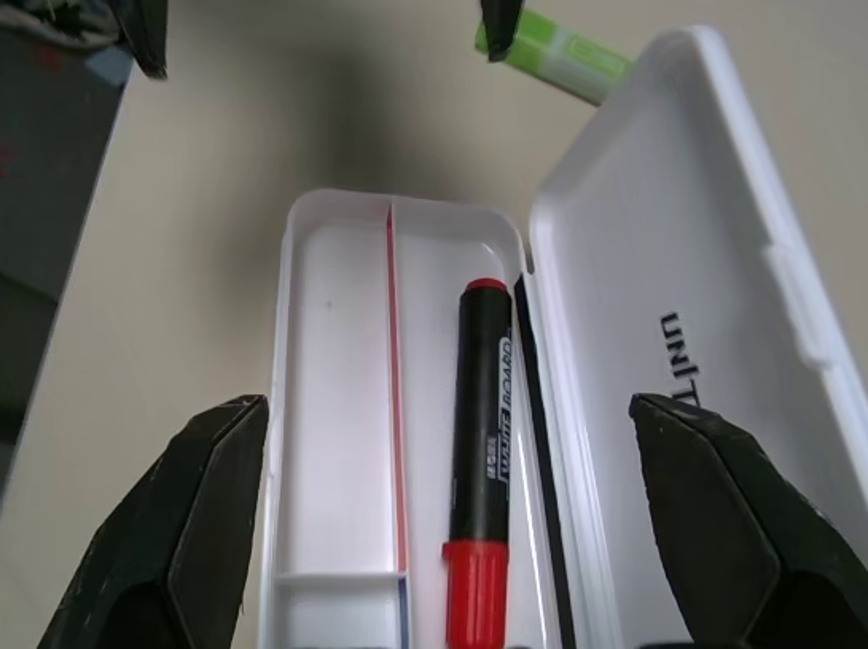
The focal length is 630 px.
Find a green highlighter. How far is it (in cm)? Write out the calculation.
Pixel: (555, 54)
Edge pixels: (553, 85), (578, 35)
Span in pixels = √((578 - 553)² + (85 - 35)²) = 56 px
Actual span ≈ 2.6 cm
Distance = focal length × actual span / span in pixels = 630 × 2.6 / 56 = 29.2 cm
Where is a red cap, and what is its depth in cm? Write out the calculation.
Pixel: (477, 579)
Edge pixels: (448, 602), (505, 602)
Span in pixels = 505 - 448 = 57 px
Actual span ≈ 1.6 cm
Distance = focal length × actual span / span in pixels = 630 × 1.6 / 57 = 17.7 cm
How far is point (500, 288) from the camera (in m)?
0.214
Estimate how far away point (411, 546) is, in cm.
18.3
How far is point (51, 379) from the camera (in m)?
0.189
